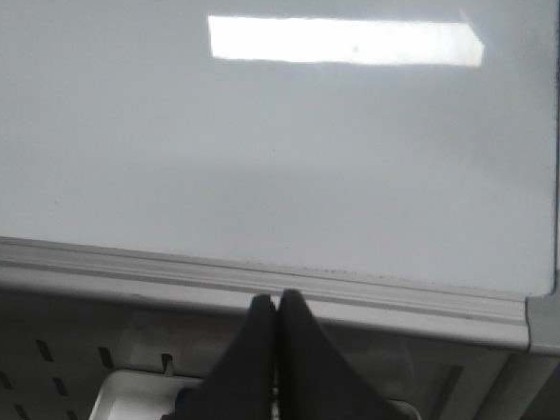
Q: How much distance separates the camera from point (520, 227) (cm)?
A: 19.7cm.
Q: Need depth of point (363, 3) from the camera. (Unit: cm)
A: 20.7cm.
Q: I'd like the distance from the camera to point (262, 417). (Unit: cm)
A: 6.6cm.
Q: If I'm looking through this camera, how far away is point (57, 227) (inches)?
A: 7.6in.
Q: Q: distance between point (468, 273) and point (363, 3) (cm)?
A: 12.5cm.
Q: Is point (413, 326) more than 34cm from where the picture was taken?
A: No.
